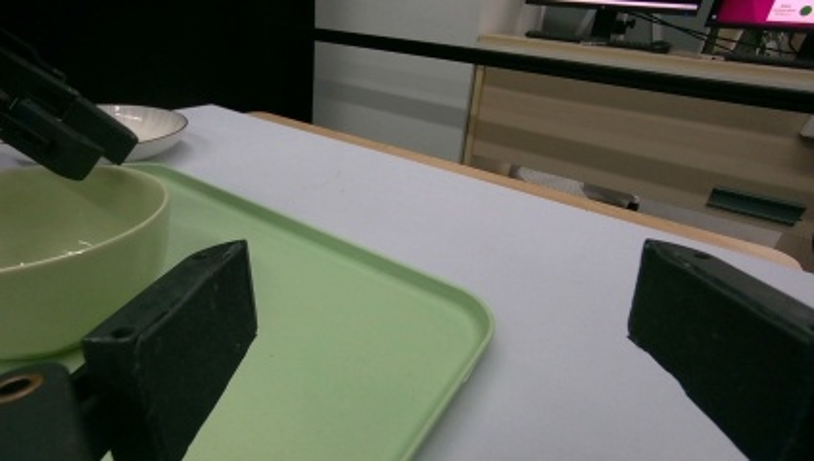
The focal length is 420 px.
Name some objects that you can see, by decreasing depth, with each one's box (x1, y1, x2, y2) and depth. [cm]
- green tray: [132, 163, 493, 461]; 21.8 cm
- light green bowl: [0, 167, 169, 359]; 16.5 cm

